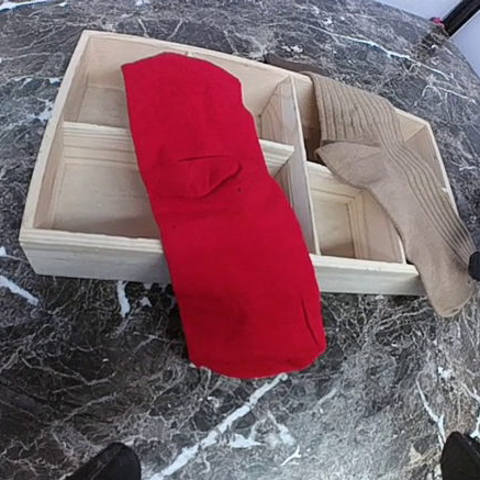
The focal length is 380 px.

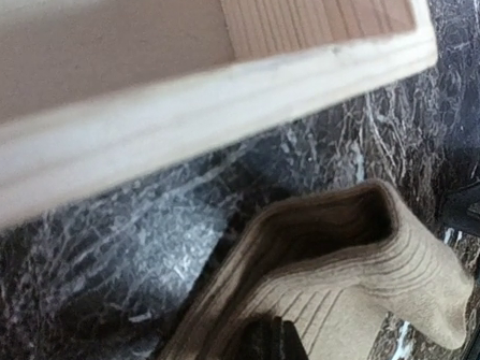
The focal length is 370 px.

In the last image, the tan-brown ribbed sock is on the right.
